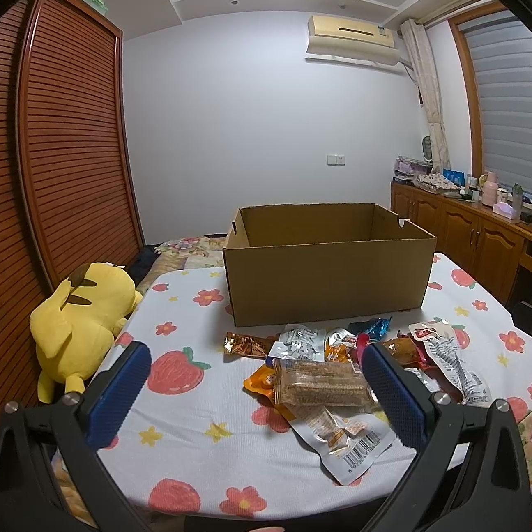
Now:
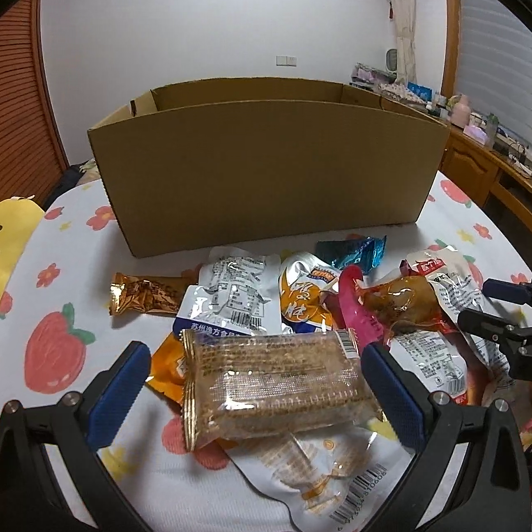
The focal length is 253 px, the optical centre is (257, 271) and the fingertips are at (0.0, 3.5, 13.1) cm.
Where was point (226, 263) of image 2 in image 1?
[296, 332]
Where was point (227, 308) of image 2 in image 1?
[296, 353]
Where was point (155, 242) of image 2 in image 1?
[251, 319]
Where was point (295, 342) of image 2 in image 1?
[330, 364]
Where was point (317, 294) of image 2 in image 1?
[345, 348]
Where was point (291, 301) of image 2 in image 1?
[330, 352]
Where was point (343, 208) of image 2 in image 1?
[366, 301]
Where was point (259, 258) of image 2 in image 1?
[314, 330]
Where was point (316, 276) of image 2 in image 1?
[346, 340]
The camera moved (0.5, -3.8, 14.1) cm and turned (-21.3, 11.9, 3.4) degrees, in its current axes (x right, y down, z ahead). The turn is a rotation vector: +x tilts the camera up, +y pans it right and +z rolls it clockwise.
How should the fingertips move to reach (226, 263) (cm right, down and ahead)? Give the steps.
In image 1: (296, 332)
Lens distortion: too large to triangulate
Estimated depth ≈ 17.9 cm
Right of the camera = (x - centre x) · depth / focal length = (226 - 257) · 17.9 / 253 = -2.2 cm
Down from the camera = (y - centre y) · depth / focal length = (263 - 271) · 17.9 / 253 = -0.6 cm
Offset = (right, down, depth) - fingertips = (-2.2, -0.6, 17.9) - (0.0, 3.5, 13.1) = (-2.2, -4.1, 4.8) cm
Between the fingers? no
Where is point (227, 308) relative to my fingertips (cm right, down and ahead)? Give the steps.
In image 1: (296, 353)
Lens distortion: too large to triangulate
Estimated depth ≈ 15.4 cm
Right of the camera = (x - centre x) · depth / focal length = (227 - 257) · 15.4 / 253 = -1.8 cm
Down from the camera = (y - centre y) · depth / focal length = (308 - 271) · 15.4 / 253 = 2.3 cm
Offset = (right, down, depth) - fingertips = (-1.8, 2.3, 15.4) - (0.0, 3.5, 13.1) = (-1.8, -1.2, 2.3) cm
Between the fingers? no
